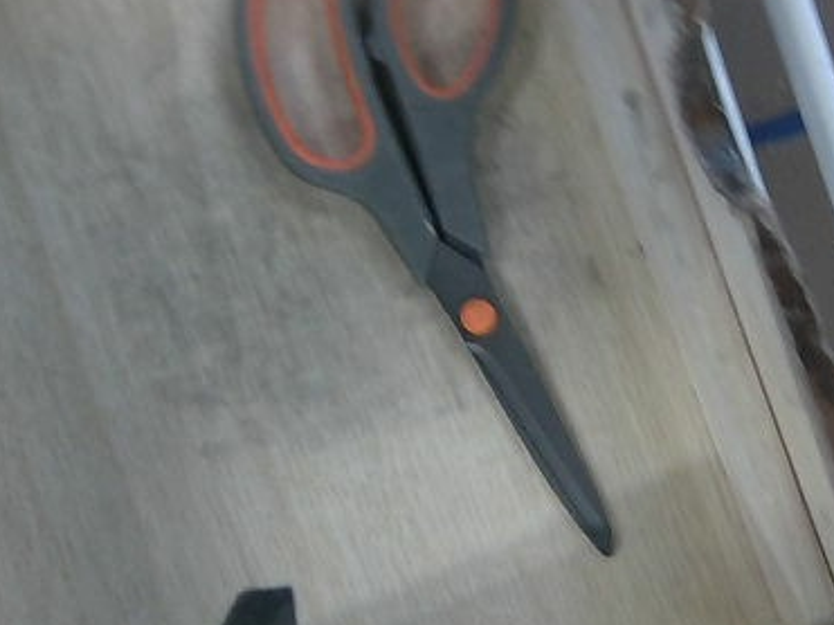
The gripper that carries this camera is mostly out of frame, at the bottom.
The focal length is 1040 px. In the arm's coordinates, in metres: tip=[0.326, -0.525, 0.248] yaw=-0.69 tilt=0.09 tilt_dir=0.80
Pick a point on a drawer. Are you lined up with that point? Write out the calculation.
Drawer: pixel (133, 378)
Where the gripper would land: (573, 420)
Gap right in the picture ≈ -0.121 m
Gap up in the picture ≈ 0.017 m
Picture right, in the arm's axes = (cos(yaw), sin(yaw)) = (cos(-0.69), sin(-0.69)) = (0.771, -0.637)
Picture up, in the arm's axes = (-sin(yaw), cos(yaw)) = (0.637, 0.771)
Move = gap right × picture right + gap up × picture up = -0.121 × (0.771, -0.637) + 0.017 × (0.637, 0.771) = (-0.082, 0.090) m
Target = tip + move = (0.326, -0.525) + (-0.082, 0.090) = (0.244, -0.435) m
Length of the move = √((-0.082)² + 0.090²) = 0.122 m
Lined up (within 0.02 m)? 0.122 ≥ 0.02, so no
